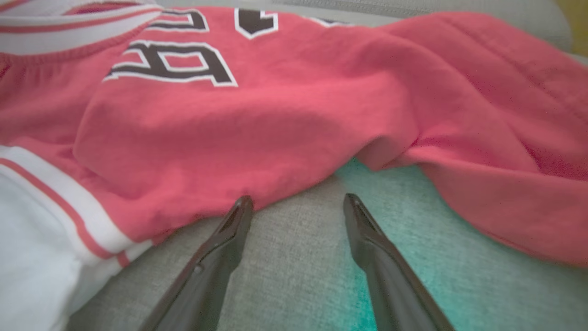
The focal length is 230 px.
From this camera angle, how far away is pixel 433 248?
96 mm

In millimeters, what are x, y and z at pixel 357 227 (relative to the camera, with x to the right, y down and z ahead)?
(24, 16, 85)

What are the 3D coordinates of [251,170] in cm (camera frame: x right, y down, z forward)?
(-2.0, -0.6, 10.6)

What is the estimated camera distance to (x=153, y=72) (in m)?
0.11

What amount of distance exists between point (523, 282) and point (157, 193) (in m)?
0.16

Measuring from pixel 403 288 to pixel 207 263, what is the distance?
5.8cm

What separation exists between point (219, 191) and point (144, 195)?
3.2cm

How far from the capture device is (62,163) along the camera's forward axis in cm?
10.6

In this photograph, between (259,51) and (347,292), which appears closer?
(347,292)

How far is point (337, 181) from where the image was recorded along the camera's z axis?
113 mm

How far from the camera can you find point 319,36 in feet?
0.37

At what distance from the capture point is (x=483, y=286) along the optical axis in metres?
0.09

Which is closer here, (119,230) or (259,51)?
(119,230)

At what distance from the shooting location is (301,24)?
11.5 centimetres

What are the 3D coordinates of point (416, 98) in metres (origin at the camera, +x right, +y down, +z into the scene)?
(0.058, -0.041, 0.106)

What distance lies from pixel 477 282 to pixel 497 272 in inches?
0.42

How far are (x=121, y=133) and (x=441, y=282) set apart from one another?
0.491 ft

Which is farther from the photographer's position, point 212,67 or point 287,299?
point 212,67

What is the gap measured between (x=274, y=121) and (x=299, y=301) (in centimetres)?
7.5

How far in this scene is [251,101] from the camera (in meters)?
0.10

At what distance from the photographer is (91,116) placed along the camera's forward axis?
96 mm
